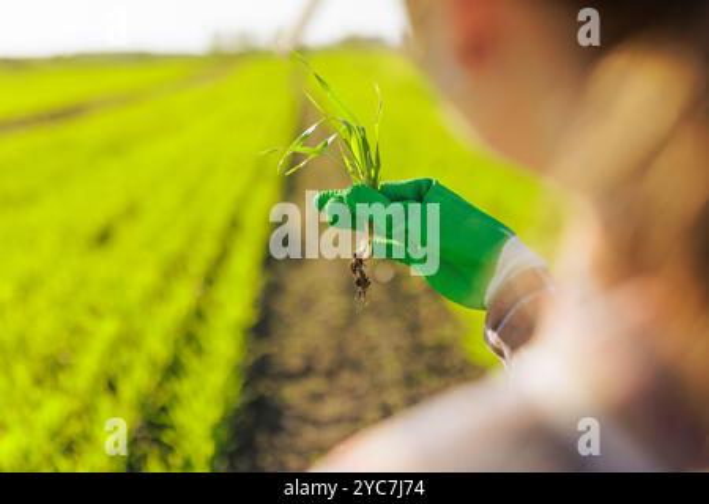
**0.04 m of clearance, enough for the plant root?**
Yes

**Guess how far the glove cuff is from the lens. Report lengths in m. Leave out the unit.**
1.26

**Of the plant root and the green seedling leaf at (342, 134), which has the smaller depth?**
green seedling leaf

